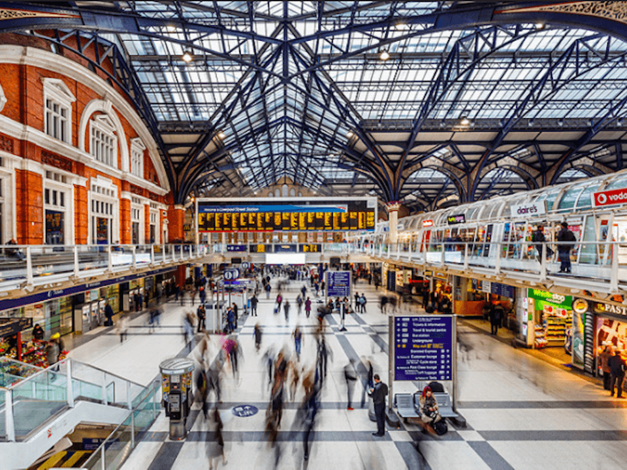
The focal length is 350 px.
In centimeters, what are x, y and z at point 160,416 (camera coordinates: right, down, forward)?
(-401, 476, 897)

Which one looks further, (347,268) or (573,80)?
(347,268)

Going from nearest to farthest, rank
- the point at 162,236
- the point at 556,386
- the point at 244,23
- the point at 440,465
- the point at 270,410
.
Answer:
1. the point at 440,465
2. the point at 270,410
3. the point at 556,386
4. the point at 244,23
5. the point at 162,236

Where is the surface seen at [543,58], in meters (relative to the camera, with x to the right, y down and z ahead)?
(13.99, -10.75, 22.29)

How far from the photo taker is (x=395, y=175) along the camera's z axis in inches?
1264

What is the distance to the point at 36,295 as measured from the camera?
29.9ft

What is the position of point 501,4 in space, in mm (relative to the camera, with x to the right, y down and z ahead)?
(6982, -8623, 13562)

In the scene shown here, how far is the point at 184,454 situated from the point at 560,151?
37317 mm

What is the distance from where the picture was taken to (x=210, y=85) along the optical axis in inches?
964

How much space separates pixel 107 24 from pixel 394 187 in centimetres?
2435

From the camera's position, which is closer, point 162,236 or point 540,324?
point 540,324

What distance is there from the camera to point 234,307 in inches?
724

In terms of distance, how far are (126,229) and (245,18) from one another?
1552 centimetres

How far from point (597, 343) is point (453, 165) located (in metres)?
25.2

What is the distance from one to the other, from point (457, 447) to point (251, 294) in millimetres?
23241

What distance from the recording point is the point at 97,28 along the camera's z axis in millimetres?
13772

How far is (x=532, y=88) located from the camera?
2418cm

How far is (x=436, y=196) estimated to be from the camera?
188ft

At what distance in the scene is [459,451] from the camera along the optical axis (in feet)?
25.5

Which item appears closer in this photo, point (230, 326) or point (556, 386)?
point (556, 386)

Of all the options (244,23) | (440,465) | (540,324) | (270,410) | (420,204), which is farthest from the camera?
(420,204)

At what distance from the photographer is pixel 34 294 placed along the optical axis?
8.96 meters

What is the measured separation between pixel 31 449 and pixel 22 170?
41.0ft
